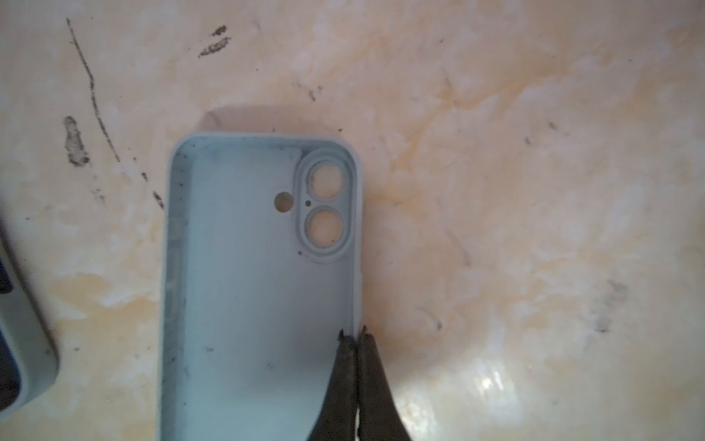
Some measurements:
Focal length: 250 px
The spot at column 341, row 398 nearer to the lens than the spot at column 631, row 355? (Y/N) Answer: Y.
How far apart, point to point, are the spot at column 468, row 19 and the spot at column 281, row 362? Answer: Estimated: 6.0 inches.
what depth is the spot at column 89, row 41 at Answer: Its depth is about 4.3 inches.
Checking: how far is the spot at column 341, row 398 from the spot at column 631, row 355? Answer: Around 4.5 inches, point to point.
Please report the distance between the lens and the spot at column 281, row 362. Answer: Somewhere near 4.0 inches.
